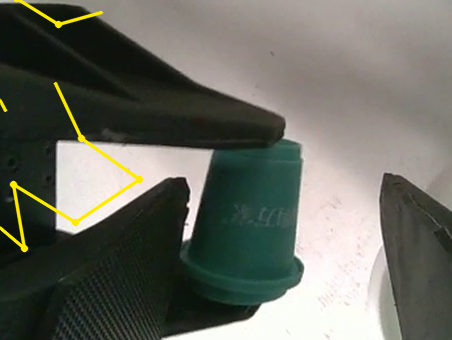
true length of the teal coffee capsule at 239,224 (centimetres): 4
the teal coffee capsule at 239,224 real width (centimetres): 3
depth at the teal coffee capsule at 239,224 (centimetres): 14
